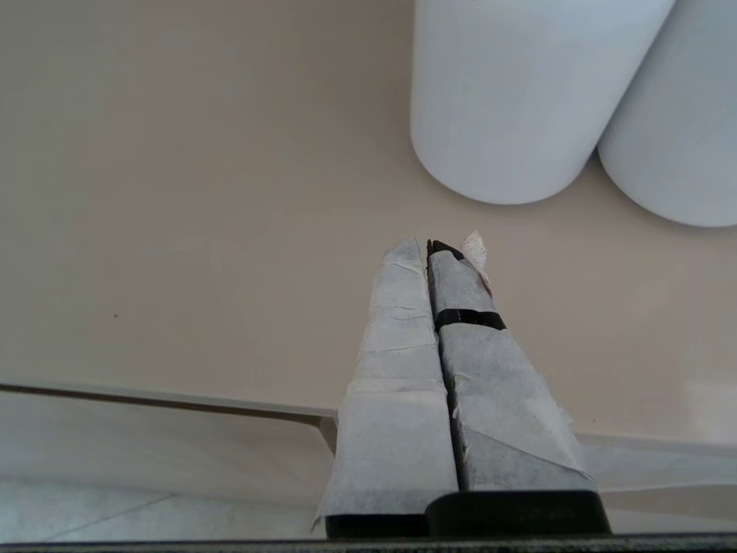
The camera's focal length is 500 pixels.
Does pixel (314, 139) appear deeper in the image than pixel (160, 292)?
yes
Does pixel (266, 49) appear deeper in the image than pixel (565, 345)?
yes
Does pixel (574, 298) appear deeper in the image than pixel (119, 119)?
no
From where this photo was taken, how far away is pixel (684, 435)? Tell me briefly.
The estimated depth of pixel (684, 435) from the camera is 0.201 m.
